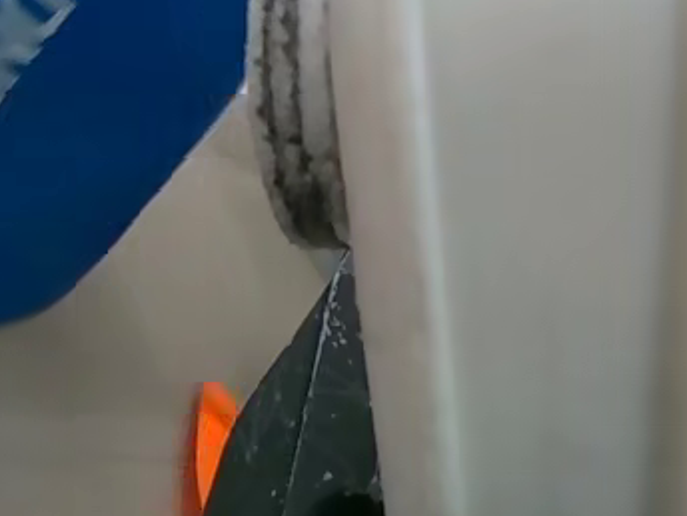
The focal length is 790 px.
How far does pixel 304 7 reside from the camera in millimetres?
66

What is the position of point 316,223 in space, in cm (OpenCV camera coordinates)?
(-0.2, -0.3, 6.6)

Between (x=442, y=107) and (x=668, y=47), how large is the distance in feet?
0.057

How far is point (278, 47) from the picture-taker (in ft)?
0.216

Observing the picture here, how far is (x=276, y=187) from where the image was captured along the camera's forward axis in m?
0.066

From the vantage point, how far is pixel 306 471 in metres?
0.065

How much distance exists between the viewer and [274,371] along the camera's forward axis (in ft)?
0.246

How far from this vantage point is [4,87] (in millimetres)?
282

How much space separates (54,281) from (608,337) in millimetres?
331

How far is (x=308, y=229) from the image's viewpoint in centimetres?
6.6

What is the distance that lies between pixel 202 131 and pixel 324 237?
10.72 inches

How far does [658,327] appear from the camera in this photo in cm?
5.9

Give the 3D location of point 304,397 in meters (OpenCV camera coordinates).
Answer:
(-0.003, 0.012, 0.071)

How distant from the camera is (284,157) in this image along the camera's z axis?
6.6 centimetres

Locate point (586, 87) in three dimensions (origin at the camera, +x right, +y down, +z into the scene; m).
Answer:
(0.018, -0.013, 0.056)
